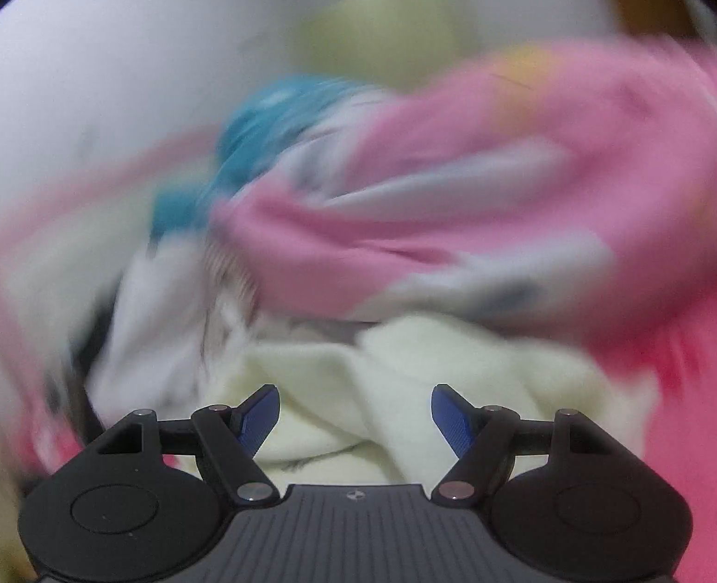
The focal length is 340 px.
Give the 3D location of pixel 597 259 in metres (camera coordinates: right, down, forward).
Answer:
(0.223, -0.034, 0.265)

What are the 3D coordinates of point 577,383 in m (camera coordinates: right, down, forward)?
(0.179, 0.072, 0.233)

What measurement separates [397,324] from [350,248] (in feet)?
0.346

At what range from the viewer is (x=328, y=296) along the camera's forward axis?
1.390 feet

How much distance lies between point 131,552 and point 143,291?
0.558 meters

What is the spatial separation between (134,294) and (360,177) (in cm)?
41.9

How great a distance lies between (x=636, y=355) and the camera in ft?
0.982

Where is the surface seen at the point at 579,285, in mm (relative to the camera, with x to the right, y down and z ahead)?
(213, -9, 285)

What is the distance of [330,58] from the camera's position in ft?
5.612

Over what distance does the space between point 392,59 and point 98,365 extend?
1933 millimetres

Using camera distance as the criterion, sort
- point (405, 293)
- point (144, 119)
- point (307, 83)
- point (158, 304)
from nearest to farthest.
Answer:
point (405, 293), point (158, 304), point (307, 83), point (144, 119)

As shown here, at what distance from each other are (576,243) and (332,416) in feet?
0.965

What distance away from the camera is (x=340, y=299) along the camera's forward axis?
415 mm

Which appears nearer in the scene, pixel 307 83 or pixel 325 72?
pixel 307 83

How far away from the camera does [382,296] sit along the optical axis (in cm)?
37.0

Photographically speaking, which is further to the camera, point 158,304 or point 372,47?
point 372,47

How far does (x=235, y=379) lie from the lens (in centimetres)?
38.8

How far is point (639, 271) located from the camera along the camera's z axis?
27.7 centimetres

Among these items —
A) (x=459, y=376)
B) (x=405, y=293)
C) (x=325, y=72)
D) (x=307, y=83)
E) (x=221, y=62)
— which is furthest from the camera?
(x=325, y=72)

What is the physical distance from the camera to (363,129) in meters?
0.428

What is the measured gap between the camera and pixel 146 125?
110.6 centimetres

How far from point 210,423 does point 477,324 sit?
0.310 metres

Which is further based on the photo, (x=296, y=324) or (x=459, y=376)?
(x=296, y=324)
